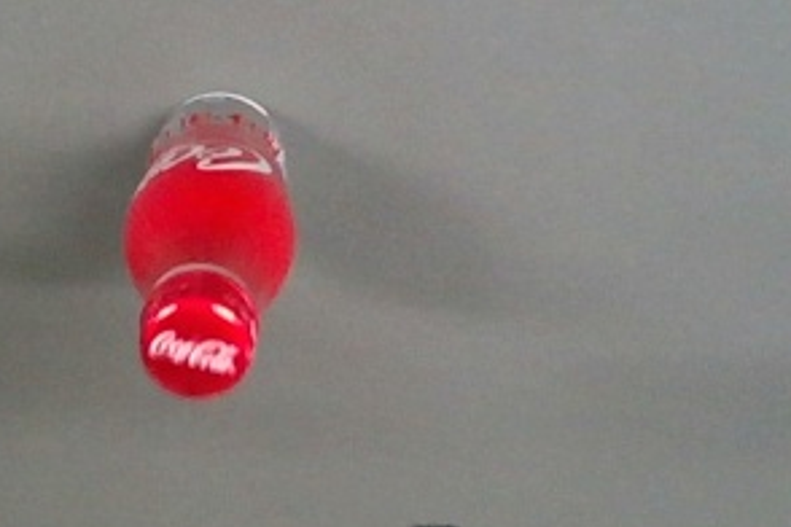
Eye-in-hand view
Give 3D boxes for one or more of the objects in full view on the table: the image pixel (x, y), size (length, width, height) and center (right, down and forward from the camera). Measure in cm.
- red coca-cola bottle: [211, 229]; [4.5, 3.8, 18.9]; [-5.6, -2.0, 31.7] cm

